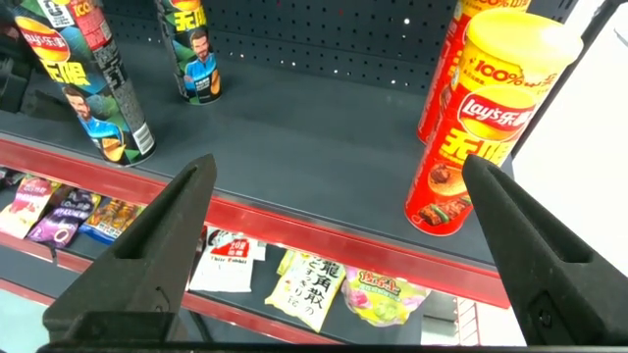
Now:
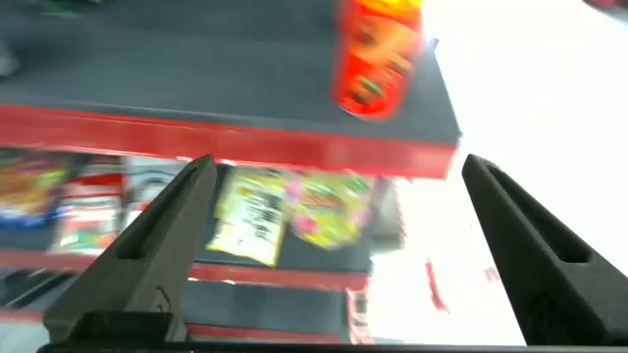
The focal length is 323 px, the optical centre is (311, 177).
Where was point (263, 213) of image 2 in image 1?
[321, 279]
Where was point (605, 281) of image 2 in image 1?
on the gripper
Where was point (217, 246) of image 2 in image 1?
[272, 301]
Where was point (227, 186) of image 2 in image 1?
hidden
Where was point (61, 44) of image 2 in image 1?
[190, 129]
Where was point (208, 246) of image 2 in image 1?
[266, 300]
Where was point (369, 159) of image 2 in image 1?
[429, 273]
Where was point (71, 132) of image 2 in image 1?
hidden
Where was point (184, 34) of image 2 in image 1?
[283, 130]
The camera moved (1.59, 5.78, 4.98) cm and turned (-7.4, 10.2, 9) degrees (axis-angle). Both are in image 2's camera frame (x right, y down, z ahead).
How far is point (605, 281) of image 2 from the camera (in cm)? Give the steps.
Same point in image 1: it moves with the camera, so can't triangulate
Depth by eye ≈ 7.1 cm
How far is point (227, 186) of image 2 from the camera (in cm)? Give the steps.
Same point in image 1: hidden, so can't triangulate
Depth by eye ≈ 72.2 cm
